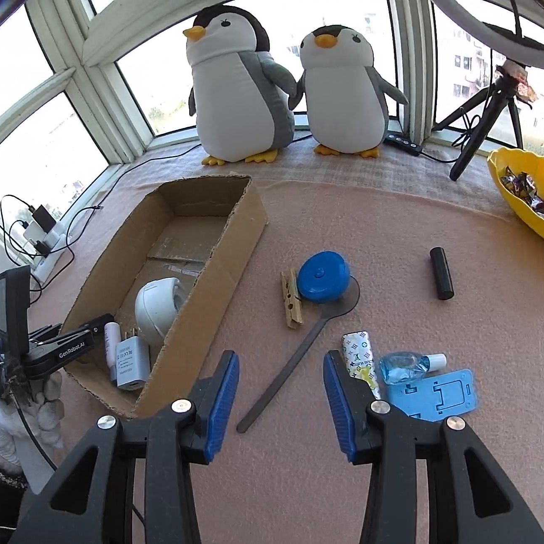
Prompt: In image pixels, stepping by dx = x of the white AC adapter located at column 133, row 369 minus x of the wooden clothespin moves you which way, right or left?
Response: Left.

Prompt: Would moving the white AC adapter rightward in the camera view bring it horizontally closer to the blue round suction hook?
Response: Yes.

